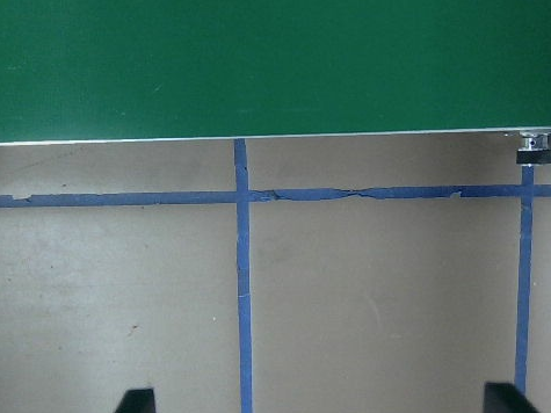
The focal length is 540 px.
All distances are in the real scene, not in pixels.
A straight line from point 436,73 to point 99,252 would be 301 mm long.
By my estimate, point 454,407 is 472 mm from the camera.
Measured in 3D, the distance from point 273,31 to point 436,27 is 110 mm.
